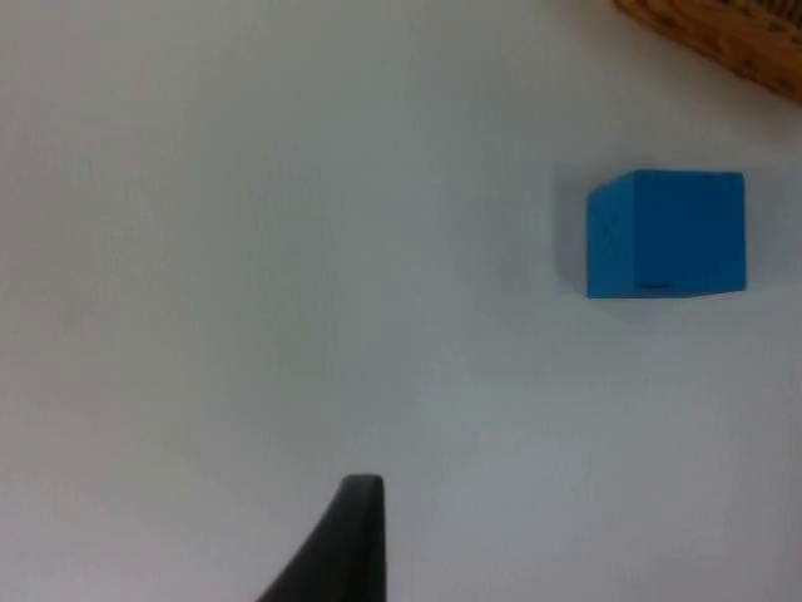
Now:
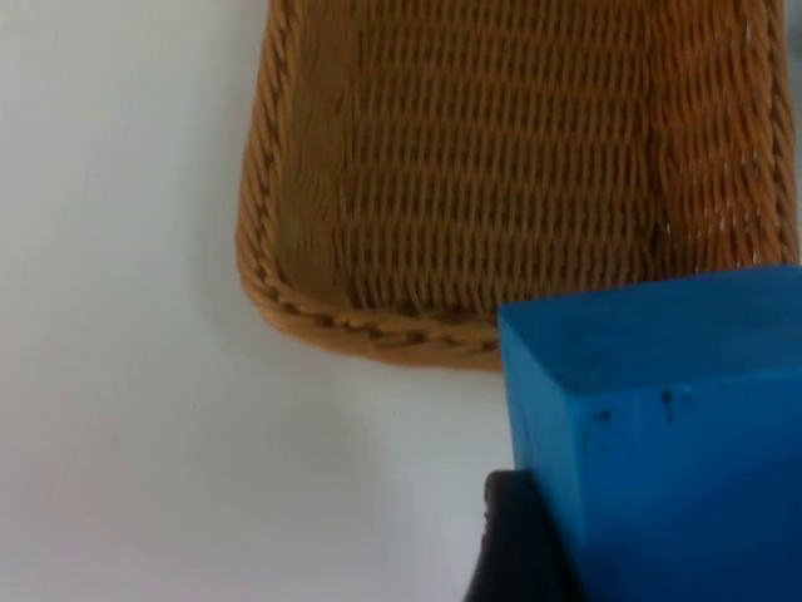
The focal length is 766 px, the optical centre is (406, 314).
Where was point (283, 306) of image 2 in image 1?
out of view
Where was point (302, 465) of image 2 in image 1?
[546, 107]
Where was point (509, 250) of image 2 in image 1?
out of view
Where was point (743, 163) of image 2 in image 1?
out of view
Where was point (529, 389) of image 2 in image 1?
on the gripper
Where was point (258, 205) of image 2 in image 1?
out of view
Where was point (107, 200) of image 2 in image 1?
out of view
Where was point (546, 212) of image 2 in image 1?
out of view
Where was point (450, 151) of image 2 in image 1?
out of view
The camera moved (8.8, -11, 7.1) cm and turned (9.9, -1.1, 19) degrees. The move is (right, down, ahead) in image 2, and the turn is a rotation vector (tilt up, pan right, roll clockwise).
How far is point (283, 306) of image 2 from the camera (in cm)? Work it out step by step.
Match in image 1: out of view, so can't triangulate
Depth by eye ≈ 24.9 cm
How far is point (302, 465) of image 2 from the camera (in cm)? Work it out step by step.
Match in image 1: (546, 107)
Lens distortion: small
Corrected for the turn = (546, 107) rotated by (-9.9, 1.1, -19) degrees = (504, 206)
Disparity in y = 206 - 465 = -259 px
Pixels from centre = 206 - 314 = -108 px
Depth = (focal length · move down - pixels from centre · move ahead) / disparity = (766 · (-11) - (-108) · 7.1) / (-259) = (-8426 - (-766.8)) / (-259) = -7659.2 / (-259) = 29.6 cm
